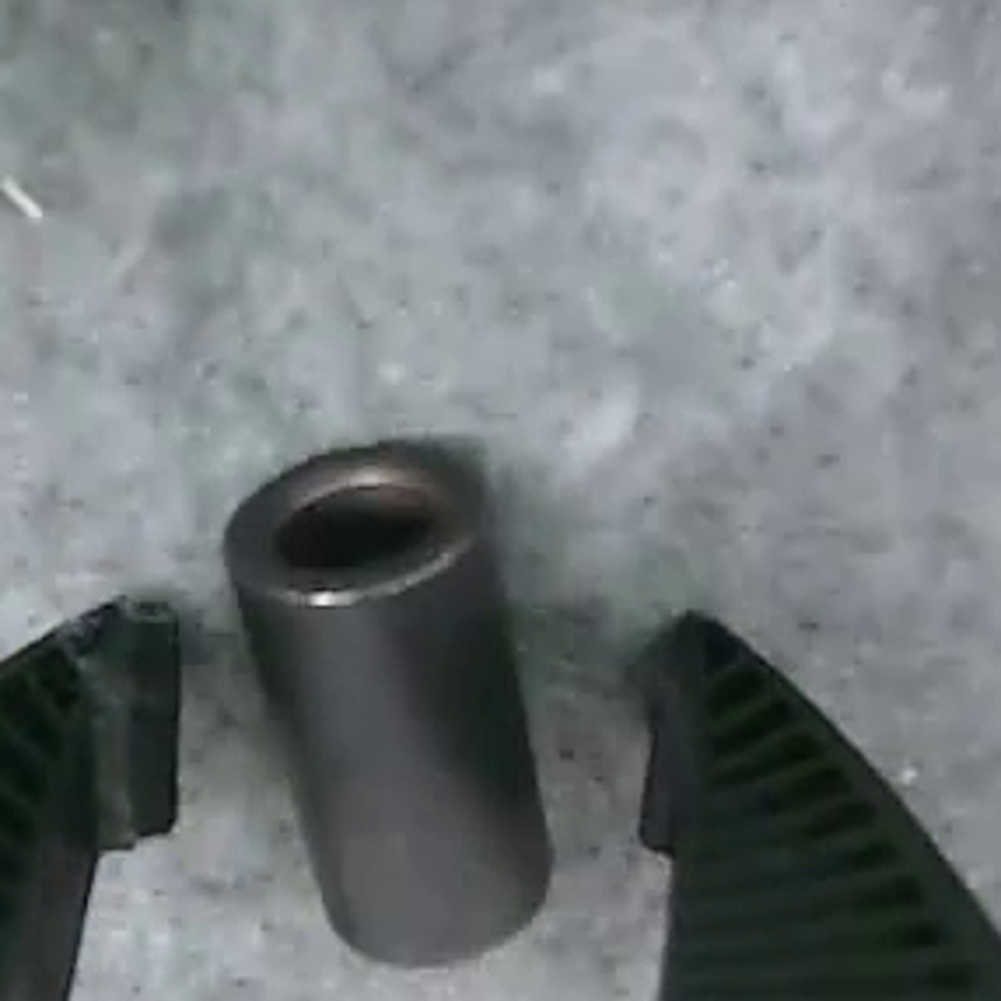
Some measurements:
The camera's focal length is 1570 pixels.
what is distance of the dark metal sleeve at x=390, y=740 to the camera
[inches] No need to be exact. 4
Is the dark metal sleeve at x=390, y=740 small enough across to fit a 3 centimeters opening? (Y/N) Y.
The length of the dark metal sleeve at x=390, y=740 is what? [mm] 38
